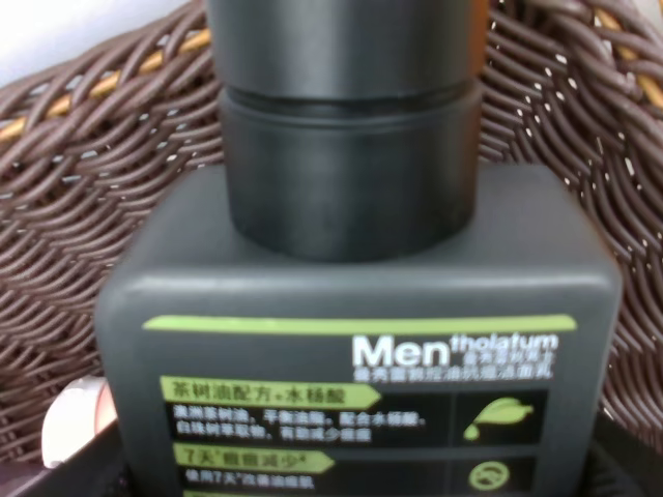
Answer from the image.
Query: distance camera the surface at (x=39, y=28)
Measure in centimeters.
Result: 25.2 cm
